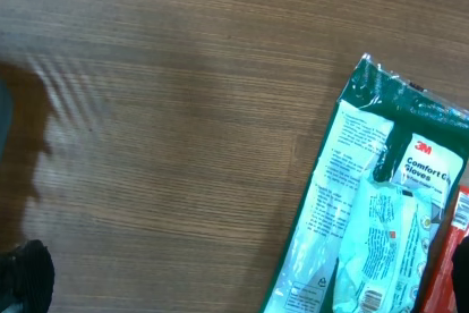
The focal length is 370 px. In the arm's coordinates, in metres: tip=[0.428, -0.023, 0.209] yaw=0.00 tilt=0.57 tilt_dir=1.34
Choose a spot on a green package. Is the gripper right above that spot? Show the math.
Green package: pixel (400, 133)
Going straight down, the gripper lands at: (222, 195)
Gap right in the picture ~ 0.155 m
Gap up in the picture ~ 0.055 m
Picture right, in the arm's axes = (cos(yaw), sin(yaw)) = (cos(0.00), sin(0.00)) = (1.000, 0.000)
Picture up, in the arm's axes = (-sin(yaw), cos(yaw)) = (0.000, 1.000)
Move = gap right * picture right + gap up * picture up = 0.155 * (1.000, 0.000) + 0.055 * (0.000, 1.000) = (0.155, 0.055) m
Goal = tip + move = (0.428, -0.023) + (0.155, 0.055) = (0.583, 0.032) m
Length of the move = sqrt(0.155**2 + 0.055**2) = 0.164 m
Lined up (within 0.02 m)? 0.164 >= 0.02, so no
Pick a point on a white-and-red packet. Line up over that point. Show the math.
White-and-red packet: pixel (468, 201)
Going straight down, the gripper lands at: (222, 195)
Gap right in the picture ~ 0.227 m
Gap up in the picture ~ -0.006 m
Picture right, in the arm's axes = (cos(yaw), sin(yaw)) = (cos(0.00), sin(0.00)) = (1.000, 0.000)
Picture up, in the arm's axes = (-sin(yaw), cos(yaw)) = (0.000, 1.000)
Move = gap right * picture right + gap up * picture up = 0.227 * (1.000, 0.000) + (-0.006) * (0.000, 1.000) = (0.227, -0.006) m
Goal = tip + move = (0.428, -0.023) + (0.227, -0.006) = (0.655, -0.029) m
Length of the move = sqrt(0.227**2 + (-0.006)**2) = 0.227 m
Lined up before moving (within 0.02 m)? 0.227 >= 0.02, so no
